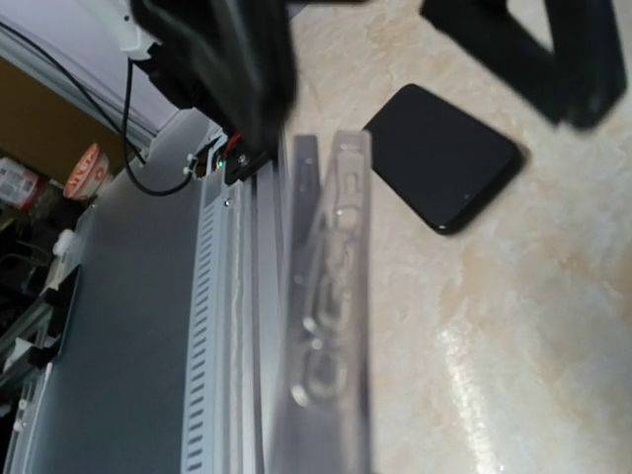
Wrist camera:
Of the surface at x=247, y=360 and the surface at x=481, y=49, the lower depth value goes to the surface at x=481, y=49.
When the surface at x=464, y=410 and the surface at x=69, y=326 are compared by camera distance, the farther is the surface at x=69, y=326.
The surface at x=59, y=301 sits 0.73 m from the camera.
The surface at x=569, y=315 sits 0.22 m from the camera.
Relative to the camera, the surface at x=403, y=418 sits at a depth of 0.26 m.
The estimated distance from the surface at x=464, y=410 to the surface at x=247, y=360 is 0.18 m.
